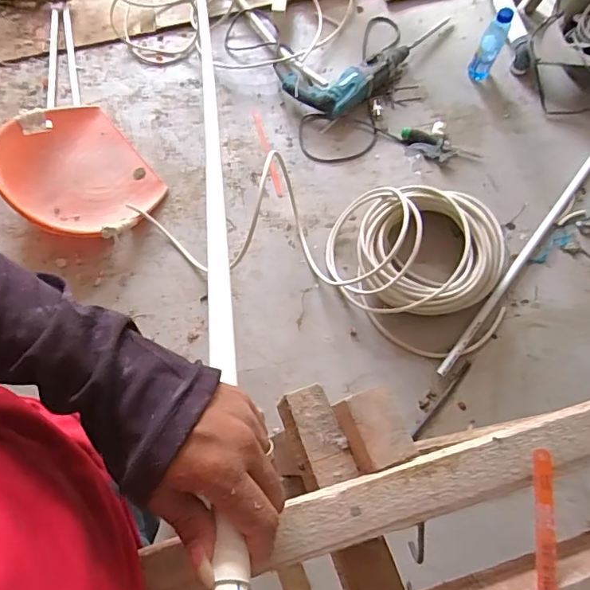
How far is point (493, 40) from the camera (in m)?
1.423
